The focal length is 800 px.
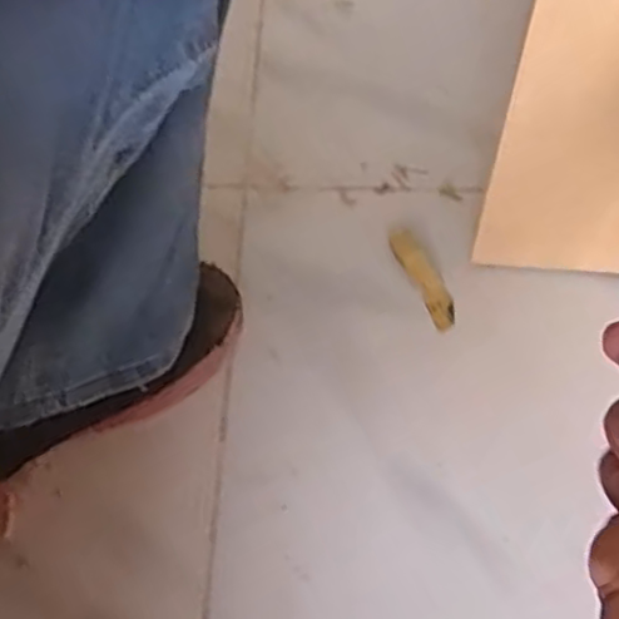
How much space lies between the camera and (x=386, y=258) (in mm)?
636

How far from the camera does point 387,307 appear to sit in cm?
62.1

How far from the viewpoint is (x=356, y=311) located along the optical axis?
2.046ft

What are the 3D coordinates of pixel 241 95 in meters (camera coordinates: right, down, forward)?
(-0.058, -0.185, 0.691)

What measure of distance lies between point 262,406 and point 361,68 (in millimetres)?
333

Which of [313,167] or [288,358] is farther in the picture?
[313,167]

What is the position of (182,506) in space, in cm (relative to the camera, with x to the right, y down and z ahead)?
(-9.0, 14.1, 58.6)

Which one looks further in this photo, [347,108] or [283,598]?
[347,108]

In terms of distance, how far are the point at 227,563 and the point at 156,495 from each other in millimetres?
71

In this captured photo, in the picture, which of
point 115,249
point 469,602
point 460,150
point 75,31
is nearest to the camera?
point 75,31

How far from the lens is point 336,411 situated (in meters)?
0.594

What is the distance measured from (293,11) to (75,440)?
43.0 centimetres

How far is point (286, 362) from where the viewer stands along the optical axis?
0.613 m

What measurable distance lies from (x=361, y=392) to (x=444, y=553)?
0.422 ft

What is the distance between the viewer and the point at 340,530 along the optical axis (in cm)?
56.4

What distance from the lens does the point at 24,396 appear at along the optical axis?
19.54 inches

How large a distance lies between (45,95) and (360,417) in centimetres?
33.3

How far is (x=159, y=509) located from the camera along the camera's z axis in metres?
0.586

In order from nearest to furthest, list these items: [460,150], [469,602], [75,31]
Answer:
[75,31] < [469,602] < [460,150]

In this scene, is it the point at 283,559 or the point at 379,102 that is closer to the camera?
the point at 283,559

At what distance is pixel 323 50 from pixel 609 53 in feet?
1.297

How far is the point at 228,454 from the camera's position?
1.950ft

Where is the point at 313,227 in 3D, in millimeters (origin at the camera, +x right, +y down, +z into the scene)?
(4, -67, 654)
